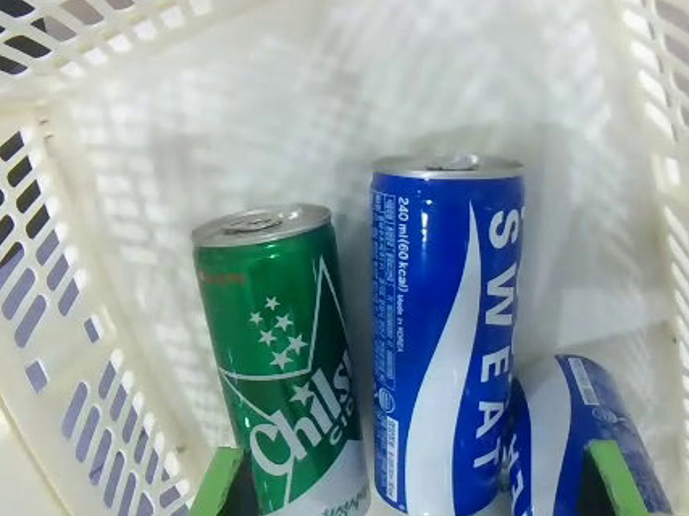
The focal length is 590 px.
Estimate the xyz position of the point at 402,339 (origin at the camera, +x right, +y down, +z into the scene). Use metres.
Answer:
(0.019, 0.026, 0.187)

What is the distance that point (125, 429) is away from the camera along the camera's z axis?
233 mm

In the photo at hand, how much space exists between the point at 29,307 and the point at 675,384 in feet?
0.863

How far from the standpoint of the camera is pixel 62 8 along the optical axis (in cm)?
14.2

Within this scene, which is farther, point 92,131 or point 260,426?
point 92,131

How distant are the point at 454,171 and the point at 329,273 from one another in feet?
0.191

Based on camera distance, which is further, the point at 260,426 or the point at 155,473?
the point at 155,473

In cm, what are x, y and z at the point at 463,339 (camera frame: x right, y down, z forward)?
(3.8, 2.6, 18.2)

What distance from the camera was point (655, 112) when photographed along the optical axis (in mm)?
177

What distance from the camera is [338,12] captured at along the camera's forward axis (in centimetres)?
20.6

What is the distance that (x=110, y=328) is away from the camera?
0.798 ft

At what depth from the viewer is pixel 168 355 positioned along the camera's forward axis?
0.260 metres

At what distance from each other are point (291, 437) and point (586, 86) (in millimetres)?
169

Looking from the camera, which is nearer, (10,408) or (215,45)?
(10,408)

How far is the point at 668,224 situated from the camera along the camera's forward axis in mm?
193

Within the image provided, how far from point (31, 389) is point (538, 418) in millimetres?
183

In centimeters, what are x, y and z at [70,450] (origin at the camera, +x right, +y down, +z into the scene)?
(-10.4, 7.0, 19.5)

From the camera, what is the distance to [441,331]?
181 millimetres

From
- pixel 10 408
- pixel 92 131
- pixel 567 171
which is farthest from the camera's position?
pixel 92 131

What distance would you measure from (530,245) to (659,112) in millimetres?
73

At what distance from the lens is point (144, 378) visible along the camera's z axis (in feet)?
0.839

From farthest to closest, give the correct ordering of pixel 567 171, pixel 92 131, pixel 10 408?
1. pixel 92 131
2. pixel 567 171
3. pixel 10 408

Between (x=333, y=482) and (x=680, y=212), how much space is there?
0.162 metres
